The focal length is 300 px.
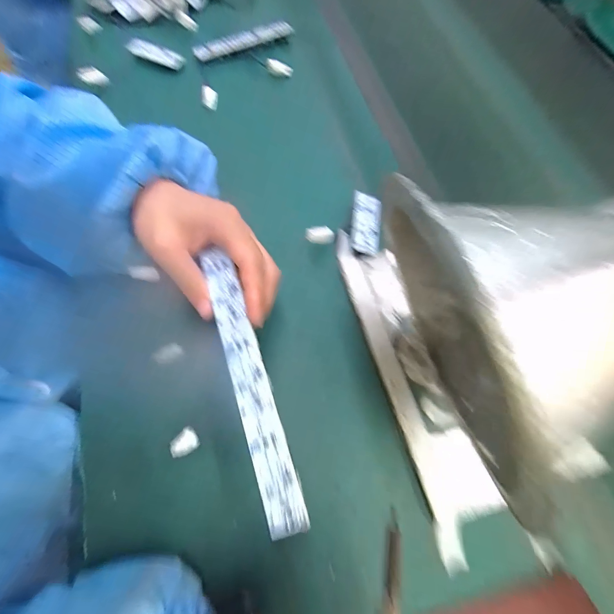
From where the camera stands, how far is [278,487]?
17.6 centimetres

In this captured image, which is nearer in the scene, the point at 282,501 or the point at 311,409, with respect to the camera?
the point at 282,501

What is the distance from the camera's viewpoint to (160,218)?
0.210m

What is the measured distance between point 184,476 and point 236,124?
0.542 meters

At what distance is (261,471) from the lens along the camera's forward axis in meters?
0.181

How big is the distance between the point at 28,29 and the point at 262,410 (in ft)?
3.798

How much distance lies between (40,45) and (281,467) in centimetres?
118.6

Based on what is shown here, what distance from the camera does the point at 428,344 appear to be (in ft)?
0.762

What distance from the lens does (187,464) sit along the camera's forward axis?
23.0 centimetres

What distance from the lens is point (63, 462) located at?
0.886 ft

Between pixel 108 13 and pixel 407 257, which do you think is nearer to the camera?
pixel 407 257

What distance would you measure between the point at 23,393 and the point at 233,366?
0.184 metres

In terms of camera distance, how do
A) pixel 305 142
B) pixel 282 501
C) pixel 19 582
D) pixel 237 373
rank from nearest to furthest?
pixel 282 501
pixel 237 373
pixel 19 582
pixel 305 142

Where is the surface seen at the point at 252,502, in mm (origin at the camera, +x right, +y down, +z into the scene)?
(-41, 147, 223)

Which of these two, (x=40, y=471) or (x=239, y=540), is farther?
(x=40, y=471)

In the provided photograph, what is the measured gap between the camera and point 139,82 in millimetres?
415

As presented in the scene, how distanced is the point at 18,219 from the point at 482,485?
446 millimetres

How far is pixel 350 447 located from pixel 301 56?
0.519m

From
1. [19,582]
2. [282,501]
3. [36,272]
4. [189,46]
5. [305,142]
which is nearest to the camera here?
[282,501]

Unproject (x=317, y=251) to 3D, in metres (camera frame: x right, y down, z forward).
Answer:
(0.010, -0.055, 0.294)

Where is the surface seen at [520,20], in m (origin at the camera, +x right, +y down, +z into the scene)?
(0.351, -0.471, 0.486)

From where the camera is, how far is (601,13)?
0.491 m

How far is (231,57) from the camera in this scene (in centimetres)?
38.8
